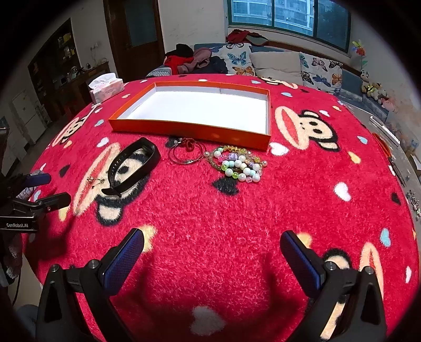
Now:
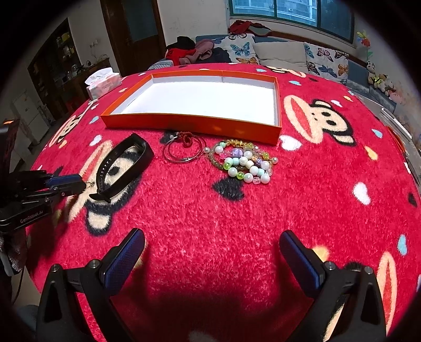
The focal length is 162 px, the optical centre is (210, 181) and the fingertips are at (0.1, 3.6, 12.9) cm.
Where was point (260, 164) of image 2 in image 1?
[252, 166]
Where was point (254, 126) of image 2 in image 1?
[248, 134]
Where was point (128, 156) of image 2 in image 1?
[136, 157]
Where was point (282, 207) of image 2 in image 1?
[270, 201]
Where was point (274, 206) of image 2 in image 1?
[263, 200]
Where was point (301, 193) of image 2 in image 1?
[286, 190]
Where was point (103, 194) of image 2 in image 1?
[114, 189]
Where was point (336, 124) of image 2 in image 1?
[322, 132]
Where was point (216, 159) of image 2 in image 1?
[215, 161]
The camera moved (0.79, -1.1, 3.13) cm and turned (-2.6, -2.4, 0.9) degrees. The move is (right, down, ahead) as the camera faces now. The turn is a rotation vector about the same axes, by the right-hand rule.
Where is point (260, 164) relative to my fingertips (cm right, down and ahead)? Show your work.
Same point in image 1: (252, 166)
Lens distortion: small
Corrected for the turn = (252, 166) rotated by (2.6, 2.4, -0.9) degrees = (259, 158)
Disparity in y = 158 - 164 = -6 px, too small to triangulate
Depth ~ 16.3 cm
Right of the camera ~ 5.2 cm
Down from the camera ~ -1.9 cm
From the fingertips = (right, down, depth) - fingertips = (5.2, -1.9, 16.3) - (0.1, 3.6, 12.9) = (5.1, -5.5, 3.4) cm
Between the fingers? no
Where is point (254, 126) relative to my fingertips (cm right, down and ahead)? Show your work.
Same point in image 1: (248, 134)
Lens distortion: small
Corrected for the turn = (248, 134) rotated by (2.6, 2.4, -0.9) degrees = (255, 125)
Disparity in x = 255 - 254 = 1 px, too small to triangulate
Depth ~ 17.5 cm
Right of the camera ~ 5.0 cm
Down from the camera ~ -6.4 cm
From the fingertips = (right, down, depth) - fingertips = (5.0, -6.4, 17.5) - (0.1, 3.6, 12.9) = (4.9, -10.0, 4.6) cm
Between the fingers? no
